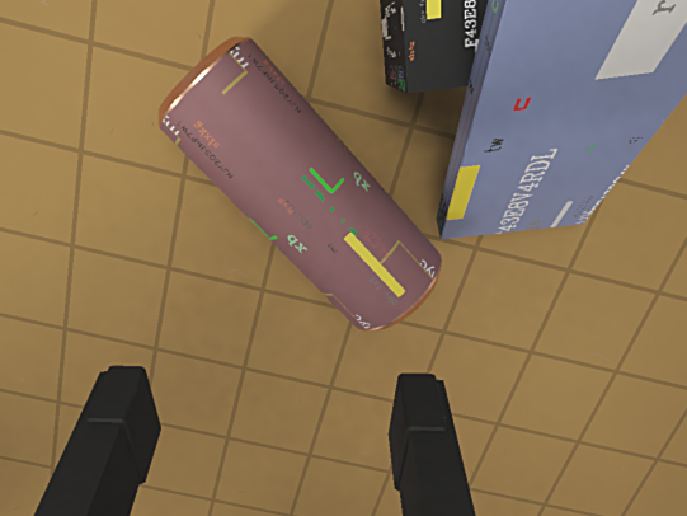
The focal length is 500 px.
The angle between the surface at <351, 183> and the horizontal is 48°.
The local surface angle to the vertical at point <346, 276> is 74°.
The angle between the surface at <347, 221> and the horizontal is 20°.
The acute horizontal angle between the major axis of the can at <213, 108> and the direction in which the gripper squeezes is 47°.
